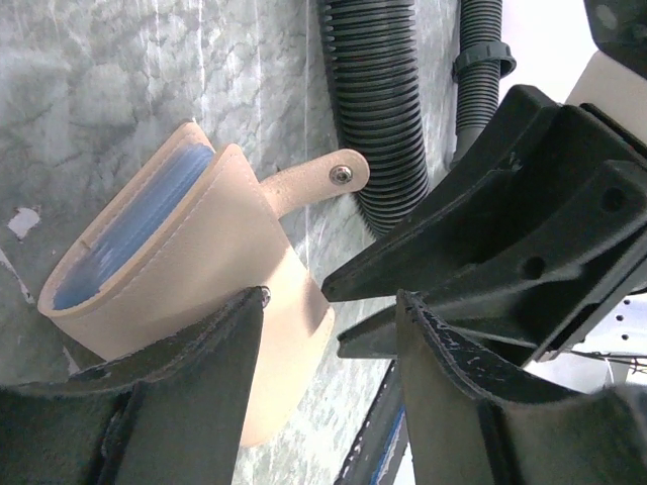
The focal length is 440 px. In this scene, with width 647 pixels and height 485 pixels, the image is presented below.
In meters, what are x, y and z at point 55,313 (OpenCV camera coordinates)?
(-0.068, 0.018, 0.113)

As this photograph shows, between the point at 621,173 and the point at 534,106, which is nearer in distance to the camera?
the point at 621,173

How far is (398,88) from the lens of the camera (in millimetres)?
233

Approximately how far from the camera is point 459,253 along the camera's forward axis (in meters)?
0.19

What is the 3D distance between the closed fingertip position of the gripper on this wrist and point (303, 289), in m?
0.03

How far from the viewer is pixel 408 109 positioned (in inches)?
9.53

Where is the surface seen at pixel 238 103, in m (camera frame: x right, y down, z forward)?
(-0.035, -0.057, 0.180)

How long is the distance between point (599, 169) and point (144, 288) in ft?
0.46

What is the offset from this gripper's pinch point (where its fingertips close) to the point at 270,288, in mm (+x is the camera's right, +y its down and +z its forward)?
(-21, -2, 9)

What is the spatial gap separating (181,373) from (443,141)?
0.45 metres

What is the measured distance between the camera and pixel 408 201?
10.83 inches

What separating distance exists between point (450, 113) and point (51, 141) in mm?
450

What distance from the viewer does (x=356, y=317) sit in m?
0.31

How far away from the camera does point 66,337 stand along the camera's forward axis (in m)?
0.13

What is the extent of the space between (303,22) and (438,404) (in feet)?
0.65

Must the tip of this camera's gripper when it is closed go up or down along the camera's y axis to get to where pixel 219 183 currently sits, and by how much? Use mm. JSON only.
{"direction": "up", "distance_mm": 36}

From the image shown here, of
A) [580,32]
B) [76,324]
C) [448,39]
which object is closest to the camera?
[76,324]

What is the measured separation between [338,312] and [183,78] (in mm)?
173

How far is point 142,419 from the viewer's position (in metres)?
0.06

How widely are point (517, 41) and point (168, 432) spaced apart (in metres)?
0.66

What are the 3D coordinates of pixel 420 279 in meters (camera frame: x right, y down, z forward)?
(0.044, 0.017, 0.197)

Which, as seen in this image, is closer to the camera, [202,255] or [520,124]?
[202,255]

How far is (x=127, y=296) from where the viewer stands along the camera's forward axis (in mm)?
112

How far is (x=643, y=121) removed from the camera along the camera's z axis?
0.14 m

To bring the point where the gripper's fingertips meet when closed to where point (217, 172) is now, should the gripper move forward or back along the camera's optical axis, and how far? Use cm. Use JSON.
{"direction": "back", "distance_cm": 2.2}

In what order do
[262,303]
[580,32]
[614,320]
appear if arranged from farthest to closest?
[580,32] → [614,320] → [262,303]

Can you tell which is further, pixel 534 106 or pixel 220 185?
pixel 534 106
